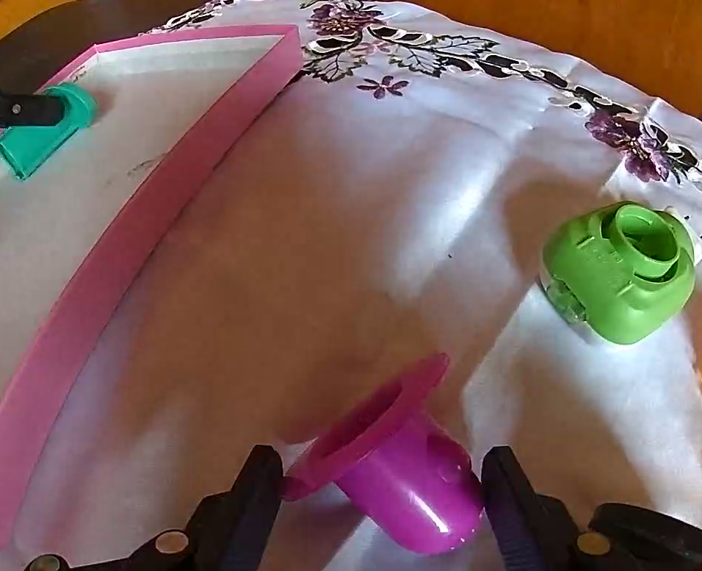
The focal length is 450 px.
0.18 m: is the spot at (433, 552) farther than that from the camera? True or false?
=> False.
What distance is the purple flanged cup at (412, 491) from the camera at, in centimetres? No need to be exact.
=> ~10 cm.
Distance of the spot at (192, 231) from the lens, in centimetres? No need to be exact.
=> ~18 cm.
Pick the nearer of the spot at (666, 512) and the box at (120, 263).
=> The spot at (666, 512).
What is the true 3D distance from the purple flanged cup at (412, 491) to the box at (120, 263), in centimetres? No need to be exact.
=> ~13 cm.
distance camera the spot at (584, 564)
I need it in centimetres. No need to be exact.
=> ~6 cm.
